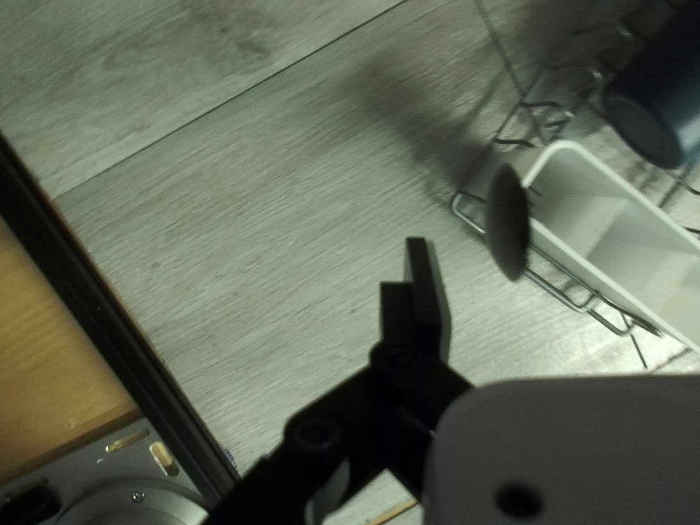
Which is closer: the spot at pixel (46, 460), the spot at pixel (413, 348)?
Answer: the spot at pixel (413, 348)
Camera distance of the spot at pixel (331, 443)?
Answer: 9 cm
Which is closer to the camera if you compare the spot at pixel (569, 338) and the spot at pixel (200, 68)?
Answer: the spot at pixel (200, 68)
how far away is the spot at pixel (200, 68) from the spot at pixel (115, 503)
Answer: 30 cm
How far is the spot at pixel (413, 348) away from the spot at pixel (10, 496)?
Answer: 39 cm
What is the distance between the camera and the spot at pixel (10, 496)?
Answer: 37 cm
